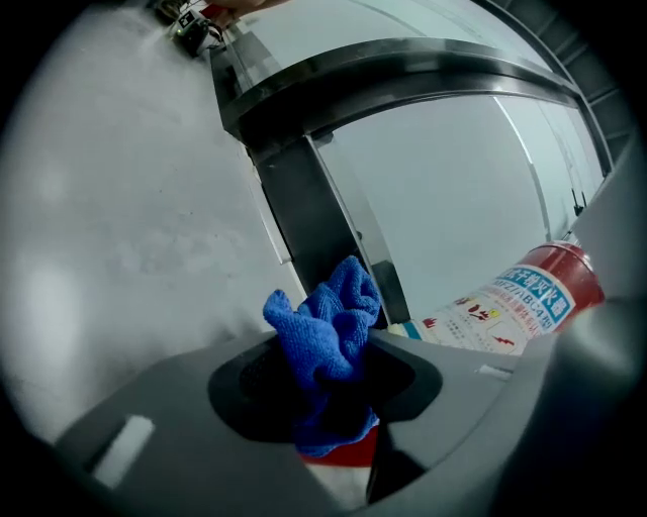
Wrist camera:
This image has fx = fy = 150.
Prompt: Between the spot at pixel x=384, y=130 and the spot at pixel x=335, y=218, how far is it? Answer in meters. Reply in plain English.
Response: The distance of the spot at pixel x=335, y=218 from the spot at pixel x=384, y=130 is about 0.261 meters.

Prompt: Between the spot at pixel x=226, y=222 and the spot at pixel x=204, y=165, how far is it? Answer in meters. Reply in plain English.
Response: The distance of the spot at pixel x=204, y=165 from the spot at pixel x=226, y=222 is about 0.112 meters.

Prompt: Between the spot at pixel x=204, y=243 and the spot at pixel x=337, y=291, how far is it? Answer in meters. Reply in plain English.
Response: The distance of the spot at pixel x=337, y=291 from the spot at pixel x=204, y=243 is about 0.172 meters.

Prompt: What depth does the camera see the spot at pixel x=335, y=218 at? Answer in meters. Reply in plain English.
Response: In this image, the depth of the spot at pixel x=335, y=218 is roughly 0.336 meters.

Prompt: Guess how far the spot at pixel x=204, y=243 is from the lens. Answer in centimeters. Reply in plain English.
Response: The spot at pixel x=204, y=243 appears at a camera distance of 16.2 centimeters.

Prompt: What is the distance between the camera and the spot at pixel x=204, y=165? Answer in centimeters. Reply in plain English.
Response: Seen from the camera, the spot at pixel x=204, y=165 lies at a depth of 19.2 centimeters.

